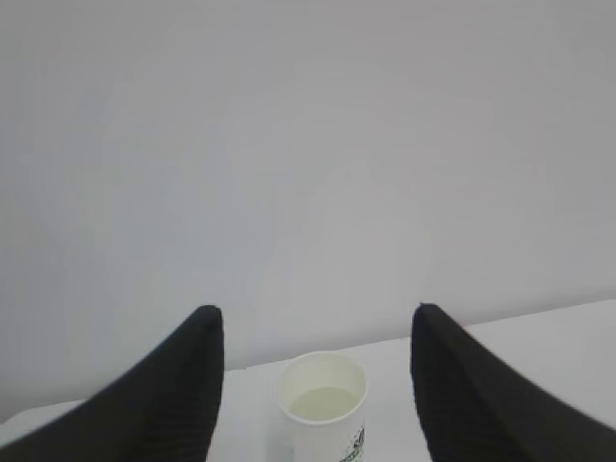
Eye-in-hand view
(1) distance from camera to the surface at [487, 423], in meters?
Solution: 0.074 meters or so.
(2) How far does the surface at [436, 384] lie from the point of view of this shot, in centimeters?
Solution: I'd say 9.9 centimeters.
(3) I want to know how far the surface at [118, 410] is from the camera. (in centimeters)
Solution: The depth is 7.4 centimeters.
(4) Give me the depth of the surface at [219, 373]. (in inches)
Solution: Around 4.5 inches.
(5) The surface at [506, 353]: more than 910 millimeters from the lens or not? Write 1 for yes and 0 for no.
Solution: 0
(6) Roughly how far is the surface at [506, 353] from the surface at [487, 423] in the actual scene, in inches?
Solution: I'd say 20.8 inches.
